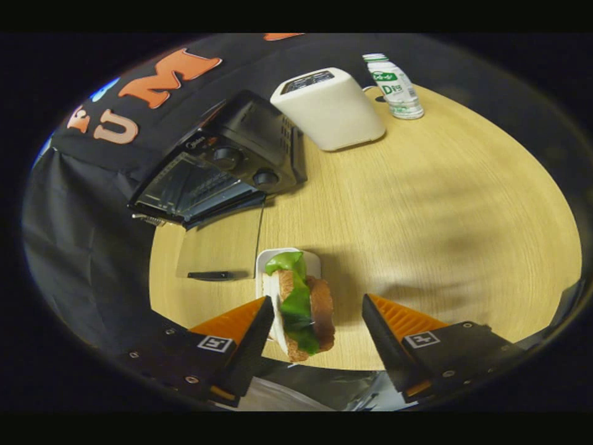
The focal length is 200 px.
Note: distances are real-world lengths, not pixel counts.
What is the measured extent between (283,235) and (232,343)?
0.243 metres

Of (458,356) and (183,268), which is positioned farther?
(183,268)

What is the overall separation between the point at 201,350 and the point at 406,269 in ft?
0.702

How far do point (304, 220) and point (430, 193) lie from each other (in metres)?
0.183

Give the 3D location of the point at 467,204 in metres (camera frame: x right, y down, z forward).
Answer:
(0.202, -0.027, 0.176)

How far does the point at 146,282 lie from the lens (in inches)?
26.78

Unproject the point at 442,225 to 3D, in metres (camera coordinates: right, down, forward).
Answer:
(0.167, 0.002, 0.189)

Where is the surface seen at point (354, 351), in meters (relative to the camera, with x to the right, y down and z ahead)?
(0.066, 0.180, 0.191)

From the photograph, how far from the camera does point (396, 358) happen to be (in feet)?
0.203

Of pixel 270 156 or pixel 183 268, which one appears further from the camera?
pixel 183 268

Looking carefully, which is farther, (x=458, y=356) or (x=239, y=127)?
(x=239, y=127)

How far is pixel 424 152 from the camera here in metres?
0.230

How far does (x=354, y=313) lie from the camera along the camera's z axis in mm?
212

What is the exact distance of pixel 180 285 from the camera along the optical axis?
46.5 cm

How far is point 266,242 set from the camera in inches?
12.92

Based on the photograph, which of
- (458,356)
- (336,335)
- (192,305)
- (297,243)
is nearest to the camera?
(458,356)

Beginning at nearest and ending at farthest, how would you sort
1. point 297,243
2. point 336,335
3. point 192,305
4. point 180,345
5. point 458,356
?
point 458,356
point 180,345
point 336,335
point 297,243
point 192,305

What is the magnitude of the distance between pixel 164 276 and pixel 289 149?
1.987 ft

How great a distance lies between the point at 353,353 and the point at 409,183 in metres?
0.261

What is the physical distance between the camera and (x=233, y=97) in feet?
0.786

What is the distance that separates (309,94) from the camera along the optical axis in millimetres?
211

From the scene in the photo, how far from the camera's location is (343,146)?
1.000 feet

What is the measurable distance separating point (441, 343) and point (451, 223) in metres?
0.184
